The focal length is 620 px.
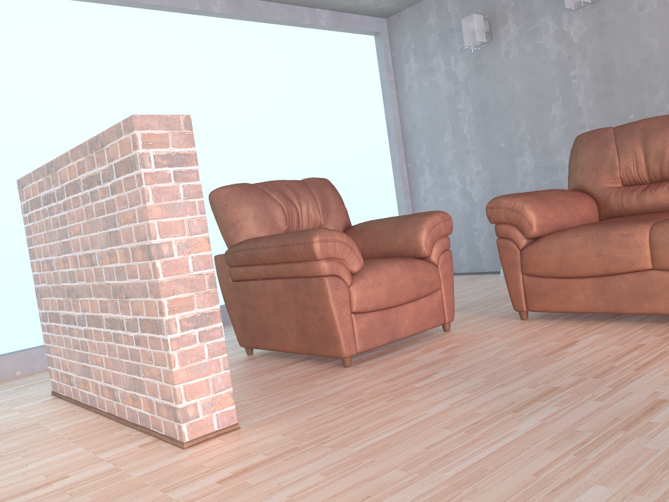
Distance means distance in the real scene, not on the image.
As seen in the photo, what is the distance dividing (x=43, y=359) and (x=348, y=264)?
2194mm

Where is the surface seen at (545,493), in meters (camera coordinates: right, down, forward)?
(0.45, 0.52, 1.34)

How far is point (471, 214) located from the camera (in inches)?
215

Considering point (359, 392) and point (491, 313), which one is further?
point (491, 313)

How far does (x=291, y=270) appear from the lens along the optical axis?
2783 mm

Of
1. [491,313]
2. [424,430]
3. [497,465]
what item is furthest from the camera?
[491,313]

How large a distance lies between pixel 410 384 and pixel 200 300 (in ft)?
2.79

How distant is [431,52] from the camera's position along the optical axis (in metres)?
5.56

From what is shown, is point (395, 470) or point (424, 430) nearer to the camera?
point (395, 470)

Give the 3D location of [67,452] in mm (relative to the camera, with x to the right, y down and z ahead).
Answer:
(-902, 681, 2091)

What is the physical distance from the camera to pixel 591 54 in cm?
448

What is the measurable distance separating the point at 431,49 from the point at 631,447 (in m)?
4.64

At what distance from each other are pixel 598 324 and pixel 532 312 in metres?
0.53

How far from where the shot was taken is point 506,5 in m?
4.94

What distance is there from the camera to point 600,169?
11.5ft

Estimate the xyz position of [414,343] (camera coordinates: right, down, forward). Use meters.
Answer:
(0.39, 0.45, 3.02)

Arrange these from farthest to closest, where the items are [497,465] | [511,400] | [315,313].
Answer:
[315,313], [511,400], [497,465]

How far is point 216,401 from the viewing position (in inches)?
80.3

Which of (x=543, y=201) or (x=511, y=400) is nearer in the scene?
(x=511, y=400)

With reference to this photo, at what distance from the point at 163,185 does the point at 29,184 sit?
1.23 meters

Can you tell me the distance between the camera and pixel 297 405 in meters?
2.26

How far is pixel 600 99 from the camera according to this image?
448cm

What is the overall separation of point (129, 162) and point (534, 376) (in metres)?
1.56
